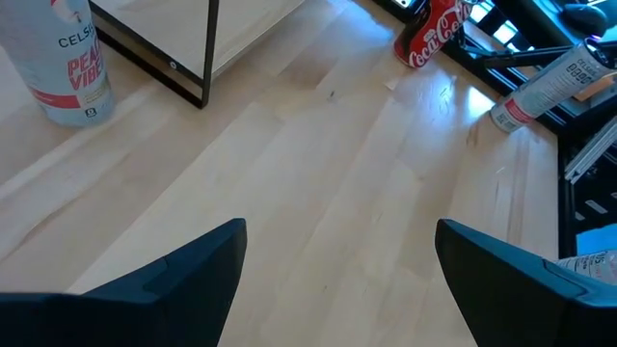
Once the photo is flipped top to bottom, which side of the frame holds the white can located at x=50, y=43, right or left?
left
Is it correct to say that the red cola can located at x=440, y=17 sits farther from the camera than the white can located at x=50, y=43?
yes
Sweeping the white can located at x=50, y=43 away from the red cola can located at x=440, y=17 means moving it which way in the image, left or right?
left
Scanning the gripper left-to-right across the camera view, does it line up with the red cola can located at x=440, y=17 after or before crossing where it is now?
after
